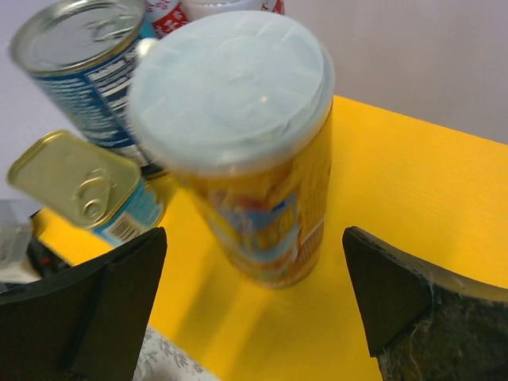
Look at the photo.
Swinging the camera to the left, is the rectangular tin at [94, 186] lost from view later or earlier than the middle of the current shot?
later
To shrink the gap between the yellow can at [242, 132] and the grey-lidded can at [75, 48], which way in the picture should the yellow can at [242, 132] be slid, left or right?
left
To drag the grey-lidded can at [75, 48] away from the centre of the photo, which way should it be pulled, left or right?
left
